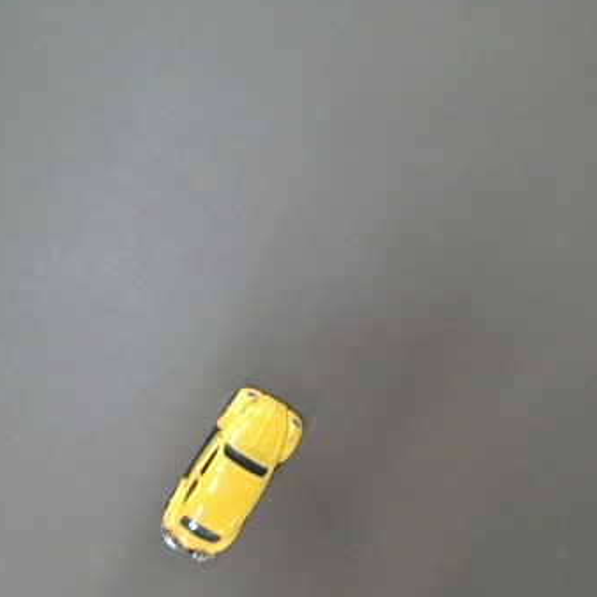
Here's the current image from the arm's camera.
(1) Could you tell me how long the car @ x=232, y=472 is in the real world? I need it in inches. Return JSON.
Solution: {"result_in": 4.2}
(2) What does the car @ x=232, y=472 measure across? I need it in inches. Return JSON.
Solution: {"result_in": 1.7}
(3) Camera-to-car @ x=232, y=472 range? I need it in inches. Return JSON.
Solution: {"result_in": 15.8}
